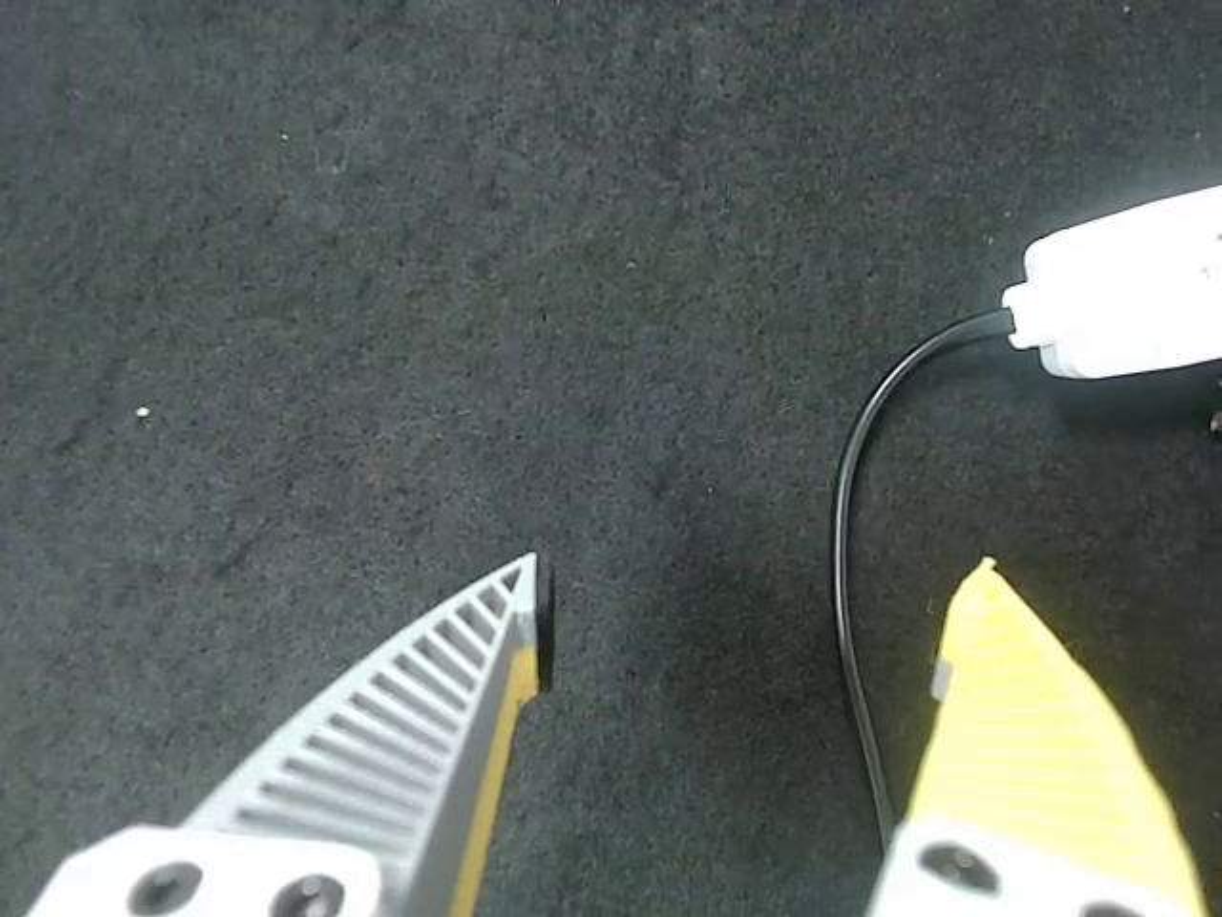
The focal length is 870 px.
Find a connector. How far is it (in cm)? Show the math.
Position in the image: (1117, 297)
Edge pixels: (1107, 218), (1135, 371)
Span in pixels = √((1135 − 1107)² + (371 − 218)²) = 156 px
Actual span ≈ 2.7 cm
Depth = focal length × actual span / span in pixels = 870 × 2.7 / 156 = 15.1 cm
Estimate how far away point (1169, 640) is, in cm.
16.4
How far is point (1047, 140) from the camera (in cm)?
17.5
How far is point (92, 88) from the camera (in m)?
0.18
